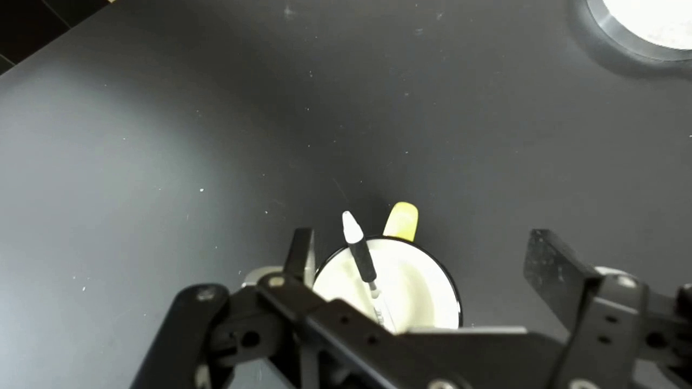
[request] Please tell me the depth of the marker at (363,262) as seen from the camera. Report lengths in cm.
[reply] 24.2 centimeters
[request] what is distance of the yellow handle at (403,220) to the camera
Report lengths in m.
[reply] 0.274 meters
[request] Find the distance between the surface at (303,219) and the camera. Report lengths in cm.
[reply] 34.0 centimeters
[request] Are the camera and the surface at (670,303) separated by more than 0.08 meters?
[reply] yes
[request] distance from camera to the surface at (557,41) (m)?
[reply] 0.388 meters
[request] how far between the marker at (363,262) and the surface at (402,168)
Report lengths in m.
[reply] 0.135 meters
